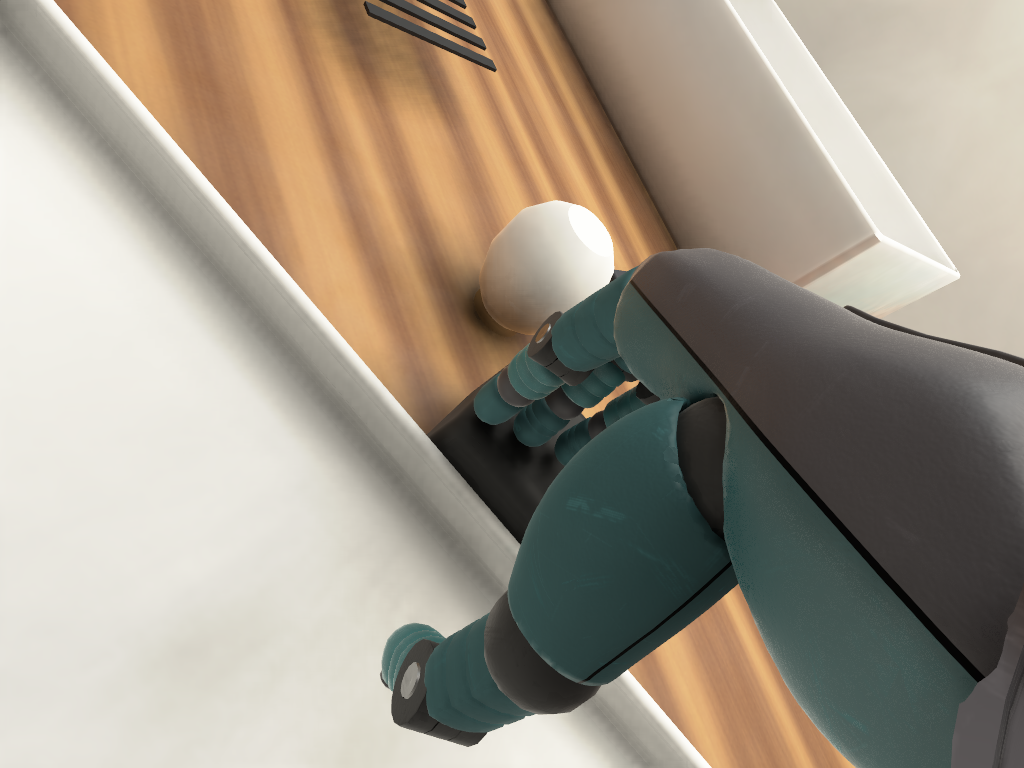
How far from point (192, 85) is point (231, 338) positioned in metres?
0.126

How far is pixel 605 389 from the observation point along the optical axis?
7.34 inches

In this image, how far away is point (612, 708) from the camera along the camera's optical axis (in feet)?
0.718

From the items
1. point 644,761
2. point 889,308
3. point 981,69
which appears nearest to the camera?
point 644,761

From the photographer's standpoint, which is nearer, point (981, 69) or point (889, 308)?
point (889, 308)

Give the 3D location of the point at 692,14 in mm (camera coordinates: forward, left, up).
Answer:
(487, -148, 303)

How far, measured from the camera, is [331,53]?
1.055 feet

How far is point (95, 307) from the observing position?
0.176 metres

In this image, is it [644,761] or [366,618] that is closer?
[366,618]

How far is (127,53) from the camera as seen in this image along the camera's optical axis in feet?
0.768

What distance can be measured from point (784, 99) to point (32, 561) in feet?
1.659

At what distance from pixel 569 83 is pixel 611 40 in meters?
0.060

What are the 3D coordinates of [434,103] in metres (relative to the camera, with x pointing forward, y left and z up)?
(0.366, 0.048, 0.173)

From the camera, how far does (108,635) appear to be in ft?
0.469

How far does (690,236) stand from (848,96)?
1.557 metres

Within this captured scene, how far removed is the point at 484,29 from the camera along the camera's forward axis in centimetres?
46.7

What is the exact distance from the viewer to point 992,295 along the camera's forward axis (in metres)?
1.467

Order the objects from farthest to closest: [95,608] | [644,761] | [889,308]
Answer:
[889,308], [644,761], [95,608]

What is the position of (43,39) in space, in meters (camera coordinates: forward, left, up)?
(0.191, 0.151, 0.111)

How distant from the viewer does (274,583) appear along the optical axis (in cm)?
17.2

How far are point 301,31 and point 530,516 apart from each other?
28.2 cm

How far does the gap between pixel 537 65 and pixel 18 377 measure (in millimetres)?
465

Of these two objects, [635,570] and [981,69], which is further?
[981,69]
